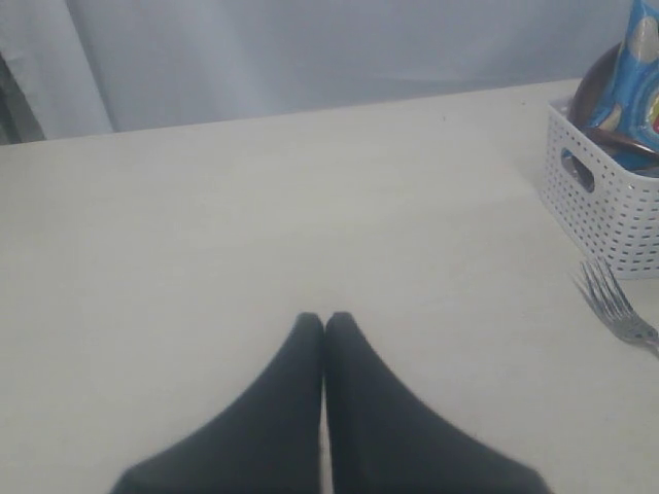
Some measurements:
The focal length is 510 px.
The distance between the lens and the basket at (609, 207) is 35.8 centimetres.
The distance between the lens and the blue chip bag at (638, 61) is 37.4 centimetres.
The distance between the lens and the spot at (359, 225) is 45.5 centimetres.
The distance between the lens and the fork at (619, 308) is 35.3 centimetres.
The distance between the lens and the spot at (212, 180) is 53.8 centimetres.
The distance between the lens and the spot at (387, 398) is 7.6 centimetres.
